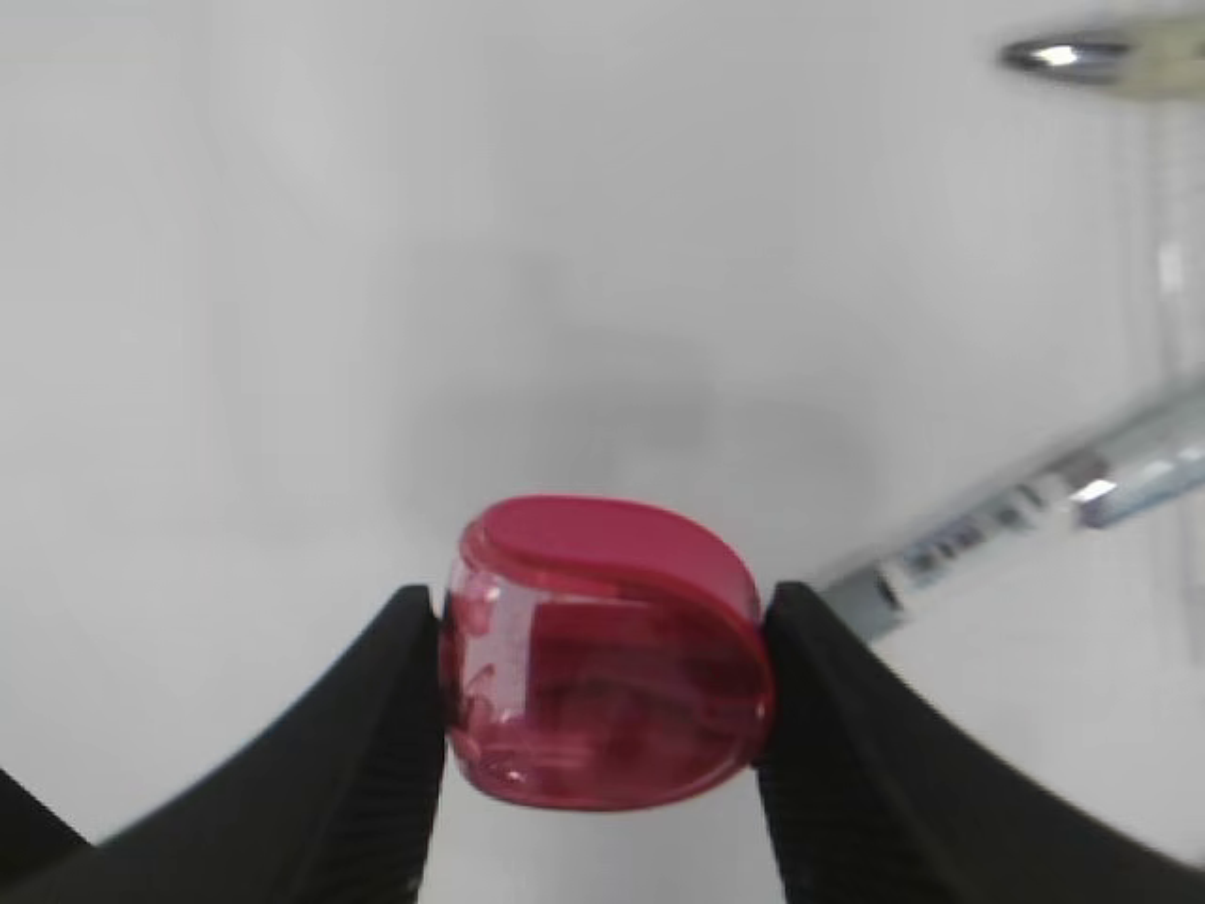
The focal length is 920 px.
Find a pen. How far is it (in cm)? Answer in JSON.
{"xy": [1027, 505], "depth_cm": 16.6}
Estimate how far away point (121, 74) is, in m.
0.160
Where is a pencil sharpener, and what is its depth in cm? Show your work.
Position in the image: (607, 654)
Opposite edges: (607, 500), (607, 810)
Size in pixels = 810 - 500 = 310 px
Physical size ≈ 3.9 cm
Distance = focal length * physical size / size in pixels = 920 * 3.9 / 310 = 11.6 cm
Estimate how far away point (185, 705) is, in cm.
20.2
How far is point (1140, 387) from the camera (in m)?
0.161
